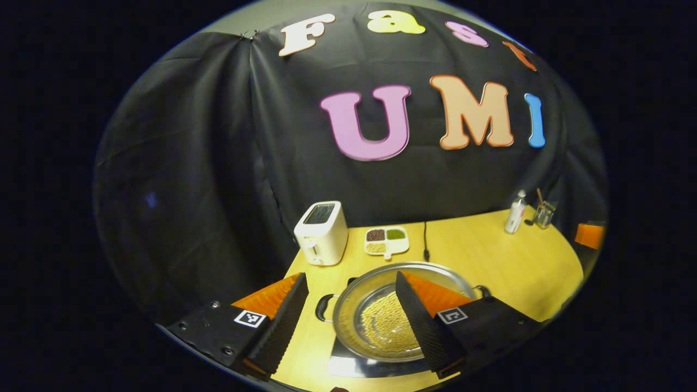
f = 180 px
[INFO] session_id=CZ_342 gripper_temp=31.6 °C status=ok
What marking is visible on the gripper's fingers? Black and white square fiducial-style markers
The spot at pixel <257, 310> is how far from the camera? 7.1 cm
Measured from the camera, is the round silver metal pot located at <375, 322> farther than the spot at pixel <400, 92>? no
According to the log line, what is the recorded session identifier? CZ_342
Is it the spot at pixel <387, 147> or the spot at pixel <251, 308> that's closer to the camera? the spot at pixel <251, 308>
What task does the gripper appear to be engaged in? Handling a pan of yellow grains or beans
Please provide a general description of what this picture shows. A two-fingered gripper with orange and black parts is positioned over a metal pan of yellow grains or beans on a wooden-looking table, with a white toaster, a divided dish and a bottle nearby, and large colourful letters on a black curtain behind.
Camera-wise, the spot at pixel <434, 208> or the spot at pixel <390, 267>, which is closer? the spot at pixel <390, 267>
